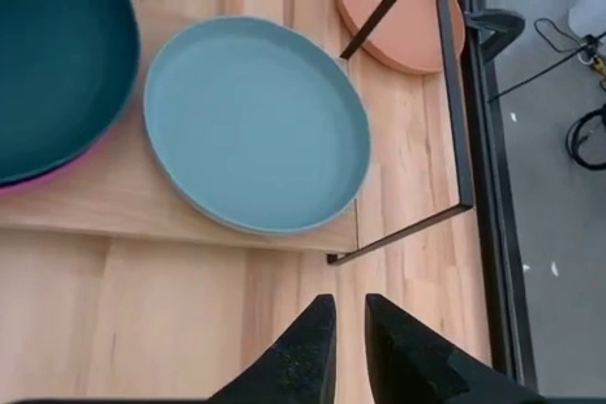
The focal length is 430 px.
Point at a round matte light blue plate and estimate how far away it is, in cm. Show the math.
Location: (257, 124)
Edges: (191, 26), (323, 223)
Size in the image = sqrt((323 - 191)^2 + (223 - 26)^2) = 237 px
Physical size: about 18.2 cm
Depth = focal length * physical size / size in the image = 430 * 18.2 / 237 = 33.0 cm
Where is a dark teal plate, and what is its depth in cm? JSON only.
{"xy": [20, 65], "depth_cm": 27.5}
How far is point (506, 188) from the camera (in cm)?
183.7
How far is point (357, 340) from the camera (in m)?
0.394
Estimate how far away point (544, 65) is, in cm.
223.7
